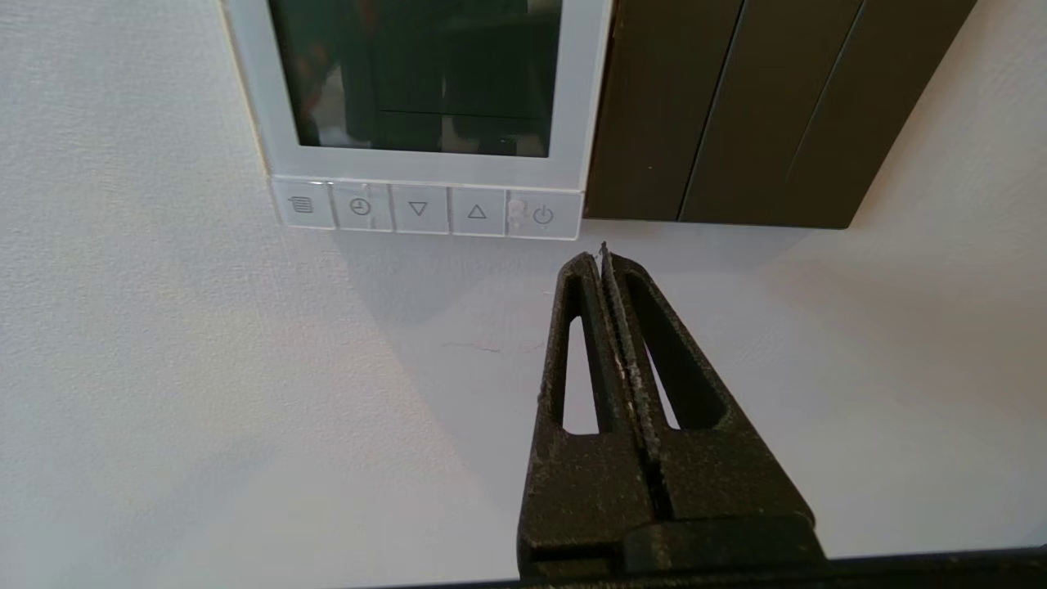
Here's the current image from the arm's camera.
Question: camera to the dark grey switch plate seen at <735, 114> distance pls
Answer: 0.14 meters

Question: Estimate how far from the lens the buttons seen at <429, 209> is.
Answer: 0.15 meters

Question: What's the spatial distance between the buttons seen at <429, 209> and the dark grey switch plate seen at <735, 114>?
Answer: 0.09 meters

